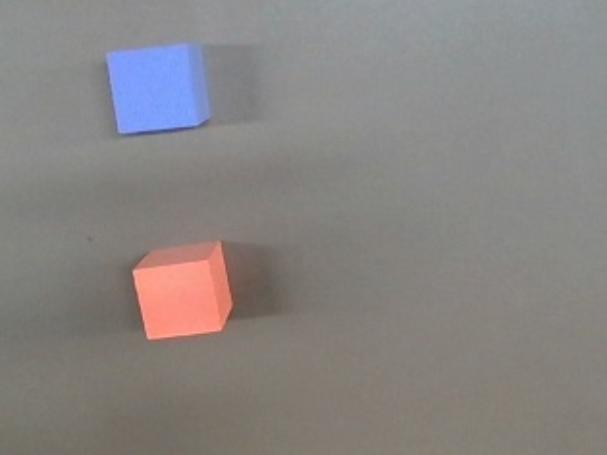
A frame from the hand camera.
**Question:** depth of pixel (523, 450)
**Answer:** 679 mm

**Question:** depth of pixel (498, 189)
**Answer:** 620 mm

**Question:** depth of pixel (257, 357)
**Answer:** 671 mm

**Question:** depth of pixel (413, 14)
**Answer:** 589 mm

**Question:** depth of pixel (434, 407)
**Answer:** 673 mm

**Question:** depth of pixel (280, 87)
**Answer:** 610 mm

